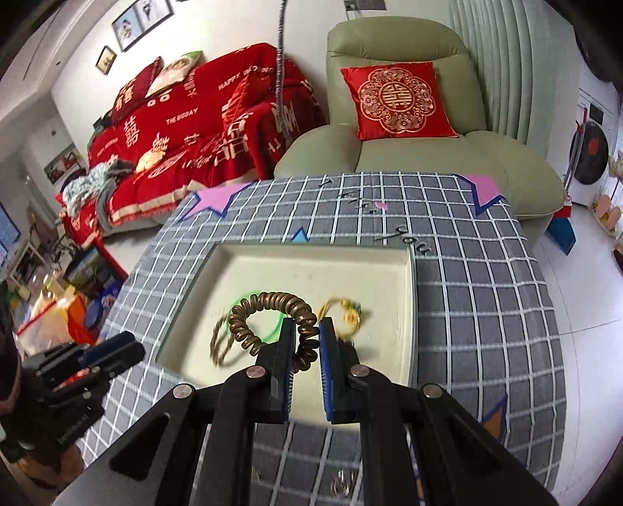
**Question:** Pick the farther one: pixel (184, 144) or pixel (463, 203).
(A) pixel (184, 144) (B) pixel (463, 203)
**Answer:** A

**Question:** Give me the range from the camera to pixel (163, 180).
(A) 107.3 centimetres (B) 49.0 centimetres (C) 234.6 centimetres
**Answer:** A

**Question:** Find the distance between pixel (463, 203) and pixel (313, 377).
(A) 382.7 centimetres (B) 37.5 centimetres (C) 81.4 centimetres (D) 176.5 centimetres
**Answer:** B

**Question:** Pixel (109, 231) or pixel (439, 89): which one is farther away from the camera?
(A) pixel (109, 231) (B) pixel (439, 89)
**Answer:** A

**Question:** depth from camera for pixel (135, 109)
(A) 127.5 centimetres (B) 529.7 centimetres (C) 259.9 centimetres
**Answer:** A

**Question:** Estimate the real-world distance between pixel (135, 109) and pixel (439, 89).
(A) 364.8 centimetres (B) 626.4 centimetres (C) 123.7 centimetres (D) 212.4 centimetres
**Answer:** D

